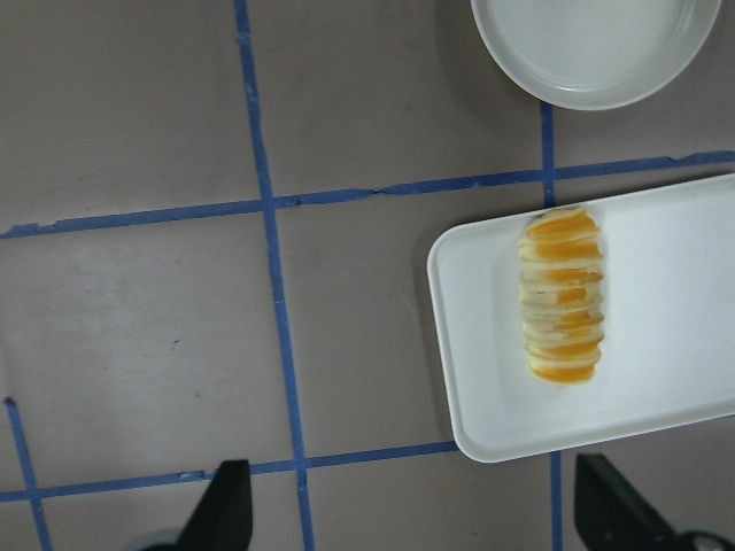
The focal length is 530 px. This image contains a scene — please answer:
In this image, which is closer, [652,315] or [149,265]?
[149,265]

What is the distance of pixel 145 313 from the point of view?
0.457 m

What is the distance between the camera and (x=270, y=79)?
426 mm

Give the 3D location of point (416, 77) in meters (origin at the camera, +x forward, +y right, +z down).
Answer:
(0.431, 0.034, -0.158)

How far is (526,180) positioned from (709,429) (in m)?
0.302

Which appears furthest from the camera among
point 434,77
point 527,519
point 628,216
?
point 527,519

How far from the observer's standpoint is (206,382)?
0.472m

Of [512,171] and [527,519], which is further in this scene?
[527,519]

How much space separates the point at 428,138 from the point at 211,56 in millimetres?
185

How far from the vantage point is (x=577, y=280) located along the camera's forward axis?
1.402ft

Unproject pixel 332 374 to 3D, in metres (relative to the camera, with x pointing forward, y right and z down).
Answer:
(0.477, -0.038, 0.093)

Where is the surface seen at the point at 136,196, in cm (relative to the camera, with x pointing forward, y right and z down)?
(43.8, -19.7, -6.2)

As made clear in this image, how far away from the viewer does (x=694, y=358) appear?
1.603 ft

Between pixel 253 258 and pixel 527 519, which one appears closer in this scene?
pixel 253 258

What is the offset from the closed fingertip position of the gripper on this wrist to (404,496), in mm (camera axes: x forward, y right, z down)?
(344, 18, 153)

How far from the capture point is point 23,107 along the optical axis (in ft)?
1.376

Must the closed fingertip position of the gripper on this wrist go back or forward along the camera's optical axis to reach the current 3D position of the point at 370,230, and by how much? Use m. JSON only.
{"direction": "forward", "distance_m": 0.294}

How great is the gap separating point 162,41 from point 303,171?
0.485ft

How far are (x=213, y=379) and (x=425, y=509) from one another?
235mm

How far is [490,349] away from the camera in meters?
0.478

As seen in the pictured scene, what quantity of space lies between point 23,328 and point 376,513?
1.170ft

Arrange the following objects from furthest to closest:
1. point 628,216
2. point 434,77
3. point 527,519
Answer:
point 527,519, point 628,216, point 434,77

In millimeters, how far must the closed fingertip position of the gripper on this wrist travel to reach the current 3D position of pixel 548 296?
306

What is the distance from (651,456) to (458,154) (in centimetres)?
34.3

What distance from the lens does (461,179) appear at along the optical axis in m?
0.449

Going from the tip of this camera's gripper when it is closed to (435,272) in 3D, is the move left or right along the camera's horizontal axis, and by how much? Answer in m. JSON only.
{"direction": "right", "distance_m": 0.042}

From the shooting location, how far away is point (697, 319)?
1.580 feet
